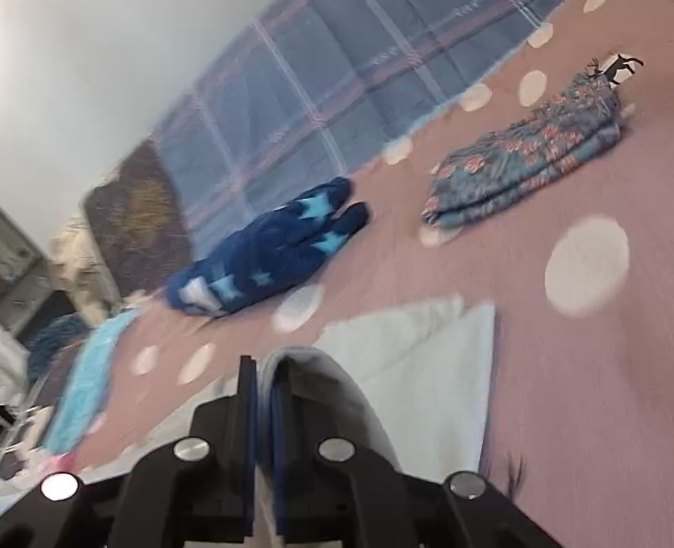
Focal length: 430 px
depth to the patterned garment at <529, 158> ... 33.2 centimeters.
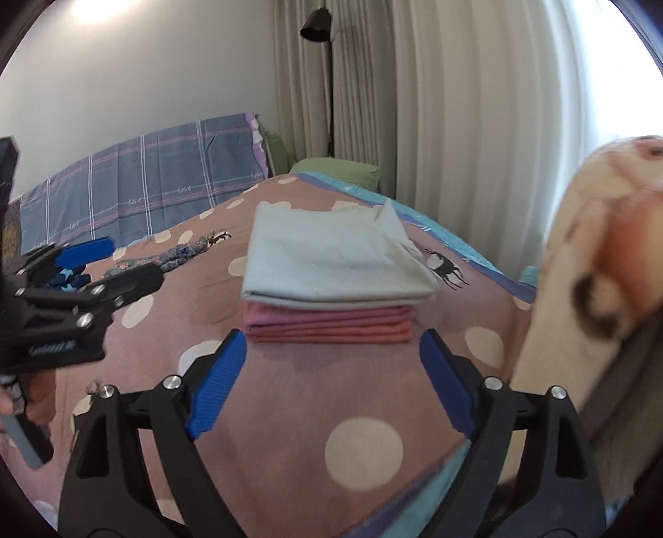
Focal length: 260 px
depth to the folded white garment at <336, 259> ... 28.3 centimeters.
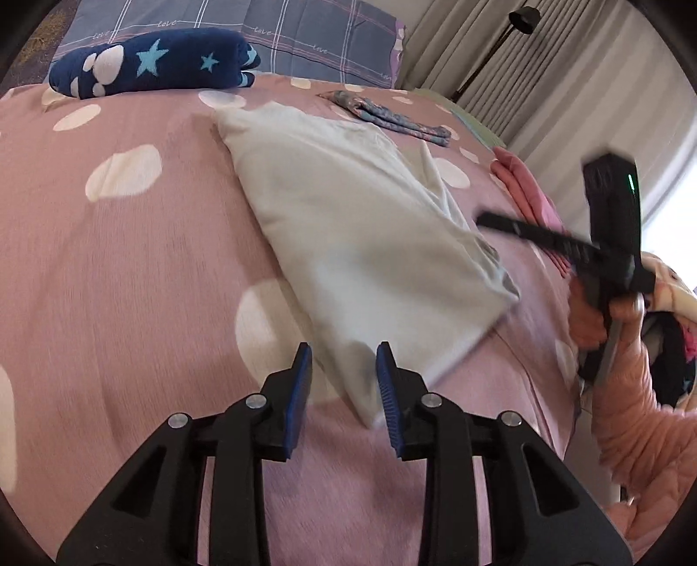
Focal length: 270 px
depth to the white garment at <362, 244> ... 16.2 centimeters.
